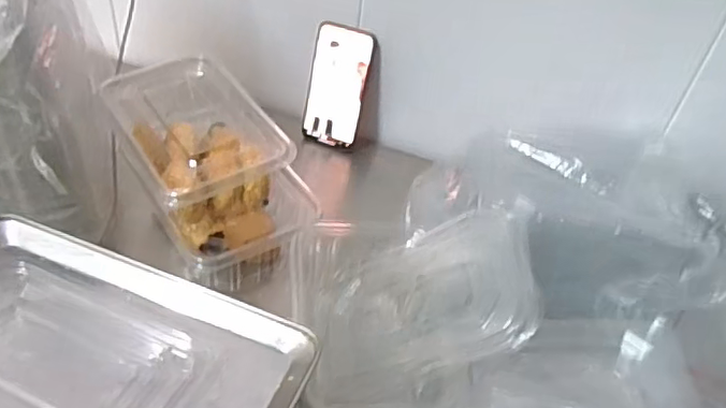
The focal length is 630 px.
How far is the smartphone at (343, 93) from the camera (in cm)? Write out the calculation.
Edges: (350, 26), (324, 144)
Real span across the view: about 16.6 cm
Span in the image = sqrt((350 - 324)^2 + (144 - 26)^2) = 121 px
Distance = focal length * real span / span in the image = 630 * 16.6 / 121 = 86.4 cm
